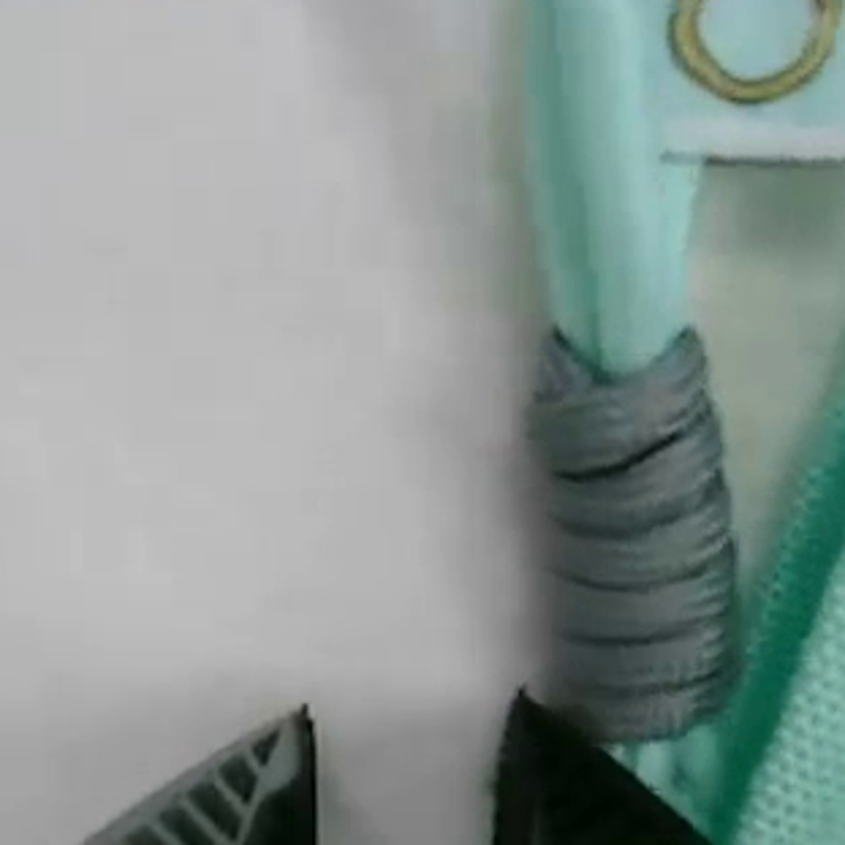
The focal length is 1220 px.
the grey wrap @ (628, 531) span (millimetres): 40
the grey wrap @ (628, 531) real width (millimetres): 20
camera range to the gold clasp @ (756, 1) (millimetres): 115
